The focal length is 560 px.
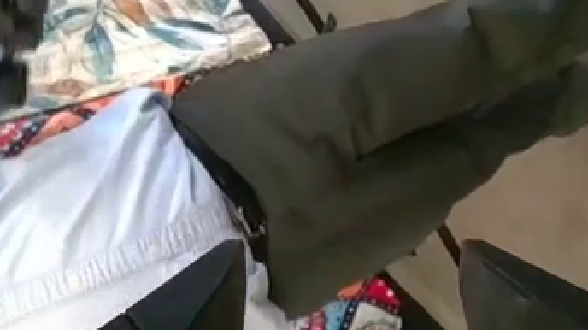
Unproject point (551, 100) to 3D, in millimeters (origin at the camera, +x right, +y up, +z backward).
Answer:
(464, 117, -985)

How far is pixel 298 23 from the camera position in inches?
90.54

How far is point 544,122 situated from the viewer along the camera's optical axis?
97.2 cm

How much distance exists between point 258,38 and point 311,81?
1.709 m

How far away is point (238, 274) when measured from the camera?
94 millimetres

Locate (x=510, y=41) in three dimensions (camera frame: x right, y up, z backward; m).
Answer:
(0.287, 0.163, -0.726)

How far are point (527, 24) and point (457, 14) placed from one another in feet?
0.341

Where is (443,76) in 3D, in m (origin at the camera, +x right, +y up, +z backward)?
(0.188, 0.112, -0.692)

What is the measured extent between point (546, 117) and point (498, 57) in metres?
0.311

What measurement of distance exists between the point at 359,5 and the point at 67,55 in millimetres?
1091

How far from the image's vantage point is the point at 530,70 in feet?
2.542

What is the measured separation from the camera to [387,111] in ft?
2.196

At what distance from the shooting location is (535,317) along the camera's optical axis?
0.255 ft

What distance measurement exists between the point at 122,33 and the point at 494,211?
5.087 feet

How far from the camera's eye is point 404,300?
2000 mm

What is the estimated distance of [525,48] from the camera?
0.742 metres

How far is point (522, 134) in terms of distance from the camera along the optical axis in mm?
924
